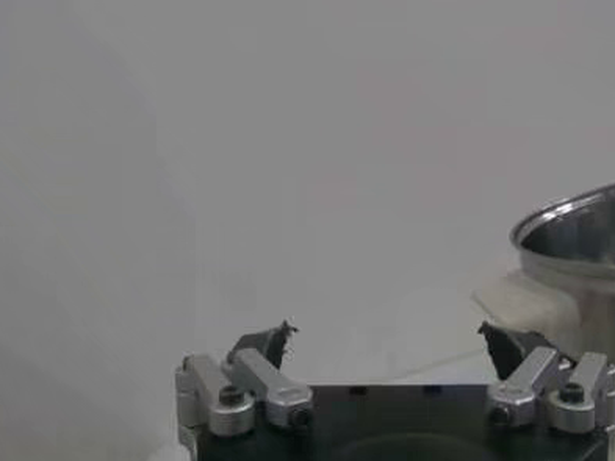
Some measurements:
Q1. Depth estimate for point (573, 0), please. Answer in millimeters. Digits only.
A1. 628

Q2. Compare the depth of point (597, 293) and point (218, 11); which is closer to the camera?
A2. point (597, 293)

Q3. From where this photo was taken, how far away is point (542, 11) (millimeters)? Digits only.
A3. 629

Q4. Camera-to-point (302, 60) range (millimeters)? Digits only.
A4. 633

